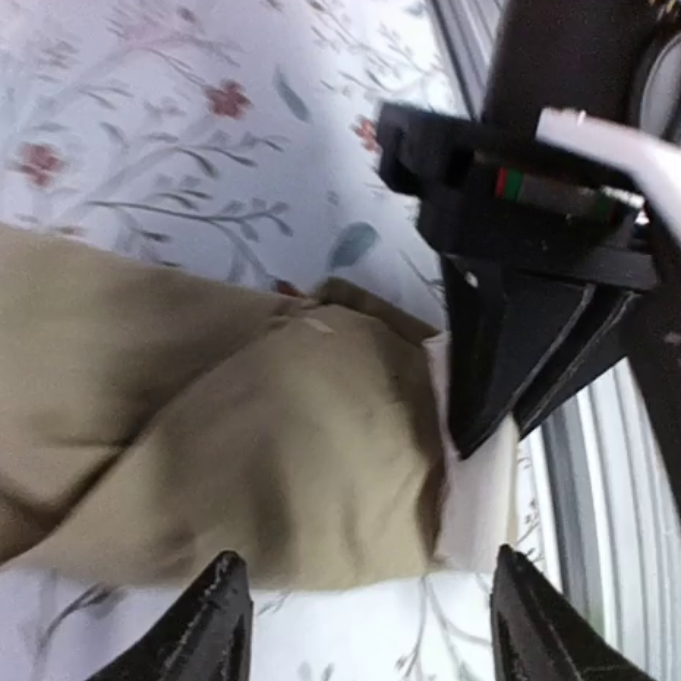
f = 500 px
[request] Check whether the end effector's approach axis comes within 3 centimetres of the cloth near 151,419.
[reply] no
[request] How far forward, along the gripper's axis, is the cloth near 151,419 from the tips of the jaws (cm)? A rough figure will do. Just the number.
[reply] 4
